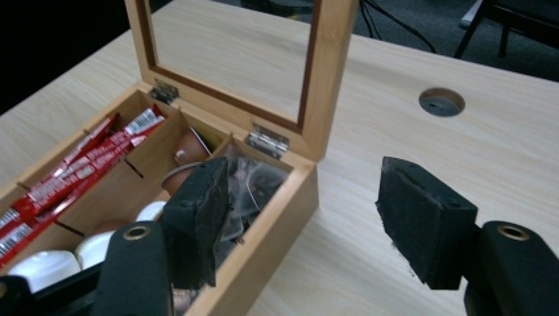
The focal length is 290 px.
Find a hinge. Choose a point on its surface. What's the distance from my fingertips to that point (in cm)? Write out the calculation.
Where the fingertips would meet: at (301, 174), depth ≈ 11.2 cm
Hinge: at (264, 141), depth ≈ 24.2 cm
Forward = object depth − fingertip depth = 24.2 − 11.2 = 13.0 cm
Right of the fingertips ≈ -2.1 cm
Down from the fingertips ≈ -2.0 cm
Straight-line distance = √(forward² + right² + down²) = √(13.0² + (-2.1)² + (-2.0)²) = 13.3 cm
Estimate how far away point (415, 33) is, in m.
1.409
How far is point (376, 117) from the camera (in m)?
0.336
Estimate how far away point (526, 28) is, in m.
0.770
